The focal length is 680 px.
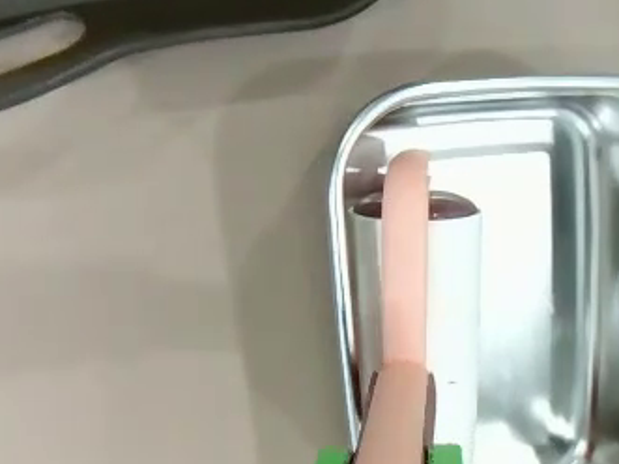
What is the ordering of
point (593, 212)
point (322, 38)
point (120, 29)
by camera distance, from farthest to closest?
1. point (593, 212)
2. point (322, 38)
3. point (120, 29)

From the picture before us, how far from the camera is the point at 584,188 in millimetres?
252

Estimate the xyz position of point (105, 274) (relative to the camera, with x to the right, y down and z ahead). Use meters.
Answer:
(-0.072, 0.014, 0.231)

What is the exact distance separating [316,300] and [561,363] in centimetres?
11.1

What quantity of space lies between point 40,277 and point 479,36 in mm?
180

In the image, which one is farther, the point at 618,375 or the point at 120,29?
the point at 618,375

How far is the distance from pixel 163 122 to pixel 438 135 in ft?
0.318

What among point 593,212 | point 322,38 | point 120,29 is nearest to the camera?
point 120,29

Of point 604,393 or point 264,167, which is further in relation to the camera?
point 604,393

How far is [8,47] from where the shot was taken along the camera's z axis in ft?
0.691

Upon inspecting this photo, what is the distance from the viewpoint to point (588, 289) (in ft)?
0.856

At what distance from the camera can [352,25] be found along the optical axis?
0.758ft

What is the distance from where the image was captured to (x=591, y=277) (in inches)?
10.17

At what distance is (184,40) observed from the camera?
0.644 ft

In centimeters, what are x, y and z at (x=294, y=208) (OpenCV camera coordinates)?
(-0.5, -0.8, 23.9)

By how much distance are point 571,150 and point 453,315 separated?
0.094 metres

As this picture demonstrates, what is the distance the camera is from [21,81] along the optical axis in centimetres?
18.1

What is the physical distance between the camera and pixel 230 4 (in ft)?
0.686

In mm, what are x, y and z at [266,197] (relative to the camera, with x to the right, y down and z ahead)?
(-15, -12, 237)

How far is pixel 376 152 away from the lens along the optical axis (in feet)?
0.774

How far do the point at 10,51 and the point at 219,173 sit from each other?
8.5 centimetres

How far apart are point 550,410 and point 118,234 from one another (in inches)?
7.56

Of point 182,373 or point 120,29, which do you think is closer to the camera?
point 120,29
